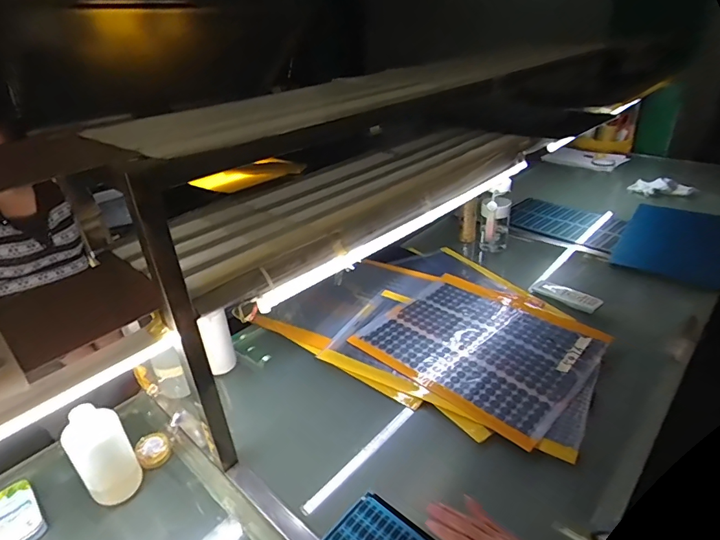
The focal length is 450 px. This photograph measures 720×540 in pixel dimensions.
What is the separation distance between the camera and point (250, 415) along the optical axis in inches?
40.25

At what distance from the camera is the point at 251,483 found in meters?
0.723

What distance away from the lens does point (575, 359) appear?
3.016 ft

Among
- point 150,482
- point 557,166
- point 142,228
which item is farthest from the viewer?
point 557,166

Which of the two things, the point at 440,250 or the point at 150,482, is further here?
the point at 440,250

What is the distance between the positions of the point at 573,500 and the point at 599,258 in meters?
0.839

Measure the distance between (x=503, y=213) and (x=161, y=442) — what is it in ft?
3.406

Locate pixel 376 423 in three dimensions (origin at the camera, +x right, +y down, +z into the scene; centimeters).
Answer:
(3.9, 35.9, 105.3)

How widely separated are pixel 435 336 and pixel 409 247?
485mm

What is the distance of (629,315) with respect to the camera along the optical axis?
1057mm

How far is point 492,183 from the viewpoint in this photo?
4.110ft

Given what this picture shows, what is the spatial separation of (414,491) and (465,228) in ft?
2.916

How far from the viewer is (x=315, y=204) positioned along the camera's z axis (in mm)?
923

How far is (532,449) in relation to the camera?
740mm

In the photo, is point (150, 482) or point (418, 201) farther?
point (418, 201)

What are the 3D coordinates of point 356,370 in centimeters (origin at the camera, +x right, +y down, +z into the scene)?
(-0.7, 21.0, 93.8)

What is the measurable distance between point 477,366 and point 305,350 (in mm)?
382

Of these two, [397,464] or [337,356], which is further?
[337,356]

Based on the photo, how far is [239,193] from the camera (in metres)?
2.302

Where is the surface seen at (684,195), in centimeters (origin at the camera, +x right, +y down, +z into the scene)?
(119.1, -27.4, 164.9)

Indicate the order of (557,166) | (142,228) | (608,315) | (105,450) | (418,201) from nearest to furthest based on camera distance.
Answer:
(142,228), (105,450), (418,201), (608,315), (557,166)

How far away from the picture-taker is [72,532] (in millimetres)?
677

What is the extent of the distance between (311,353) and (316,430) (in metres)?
0.188
